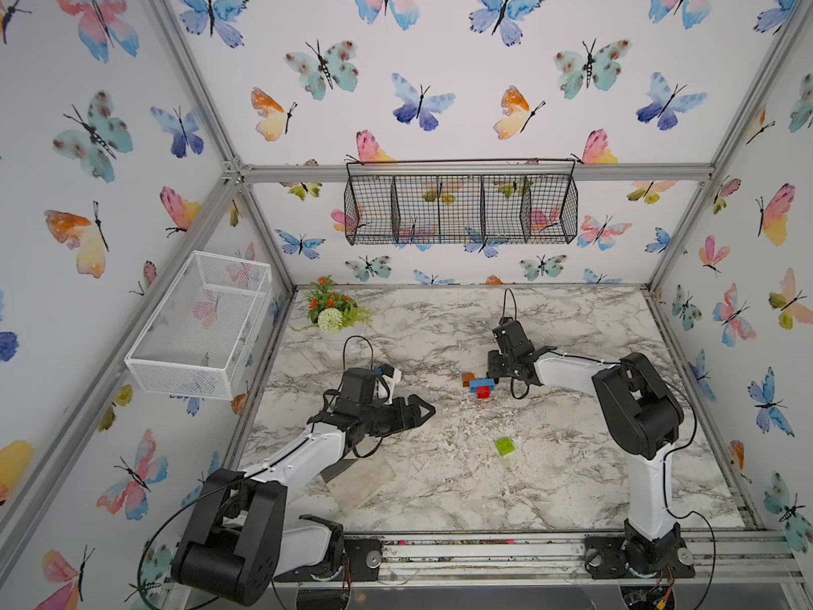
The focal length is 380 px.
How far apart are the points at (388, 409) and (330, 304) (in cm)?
35.4
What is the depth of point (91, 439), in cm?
53.6
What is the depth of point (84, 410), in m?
0.53
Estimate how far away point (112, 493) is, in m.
0.64
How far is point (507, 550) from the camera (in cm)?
77.8
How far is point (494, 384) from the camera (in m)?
0.99
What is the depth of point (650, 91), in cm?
83.7
